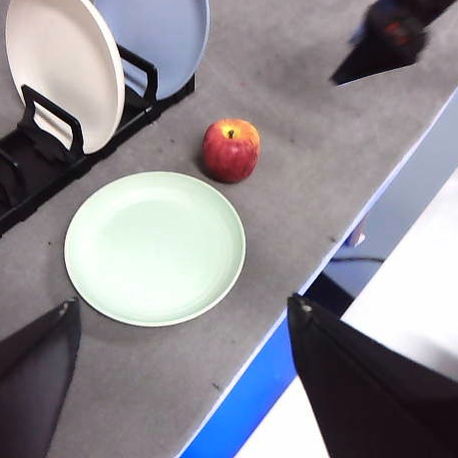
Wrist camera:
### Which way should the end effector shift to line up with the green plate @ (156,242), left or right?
left

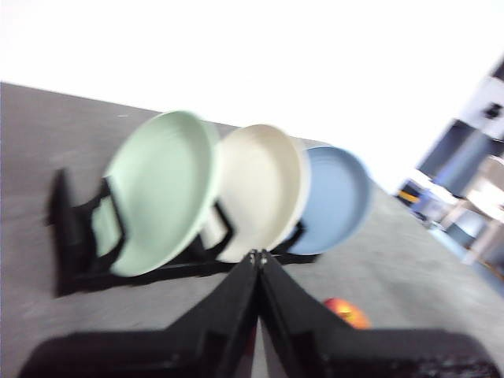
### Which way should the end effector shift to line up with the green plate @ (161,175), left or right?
left

